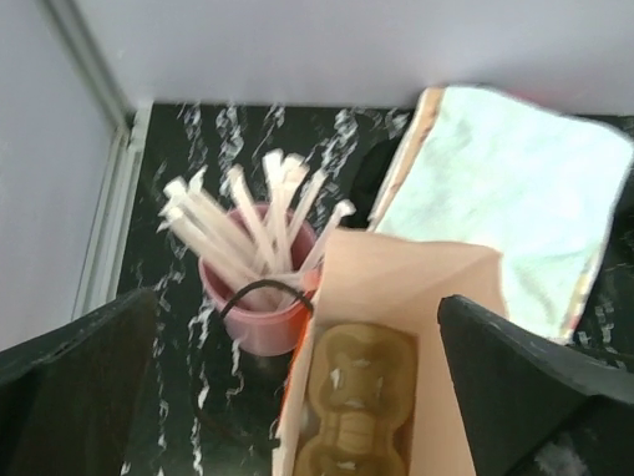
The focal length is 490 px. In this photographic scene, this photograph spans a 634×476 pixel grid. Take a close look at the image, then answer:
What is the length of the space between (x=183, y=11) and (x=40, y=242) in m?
0.299

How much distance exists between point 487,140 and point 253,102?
1.047ft

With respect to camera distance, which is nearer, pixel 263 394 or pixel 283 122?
pixel 263 394

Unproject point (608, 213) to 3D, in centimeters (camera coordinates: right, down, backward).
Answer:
(33.7, -2.8, -56.5)

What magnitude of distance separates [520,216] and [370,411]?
0.283 meters

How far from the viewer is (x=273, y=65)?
0.617 meters

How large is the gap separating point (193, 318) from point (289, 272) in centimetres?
16.0

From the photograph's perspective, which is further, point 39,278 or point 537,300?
point 537,300

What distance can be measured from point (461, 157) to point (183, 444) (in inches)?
17.87

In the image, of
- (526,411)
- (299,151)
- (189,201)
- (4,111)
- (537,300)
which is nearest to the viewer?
(526,411)

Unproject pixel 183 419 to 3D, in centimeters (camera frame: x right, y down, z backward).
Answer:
(-14.1, 19.1, -50.7)

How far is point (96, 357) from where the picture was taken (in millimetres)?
103

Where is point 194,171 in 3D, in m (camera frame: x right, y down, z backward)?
(-0.161, -0.088, -0.637)

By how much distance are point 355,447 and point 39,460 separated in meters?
0.418

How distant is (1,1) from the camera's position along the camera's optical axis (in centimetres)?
43.1

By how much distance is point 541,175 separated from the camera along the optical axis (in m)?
0.577

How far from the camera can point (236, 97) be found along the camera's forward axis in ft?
2.216

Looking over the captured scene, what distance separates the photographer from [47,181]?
0.518 metres

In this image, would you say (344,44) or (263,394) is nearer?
(263,394)

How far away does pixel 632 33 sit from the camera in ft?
1.858

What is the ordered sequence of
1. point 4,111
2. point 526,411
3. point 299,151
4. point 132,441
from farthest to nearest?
point 299,151 → point 132,441 → point 4,111 → point 526,411

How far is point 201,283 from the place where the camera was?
571 millimetres

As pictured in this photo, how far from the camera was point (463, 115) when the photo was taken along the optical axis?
613mm
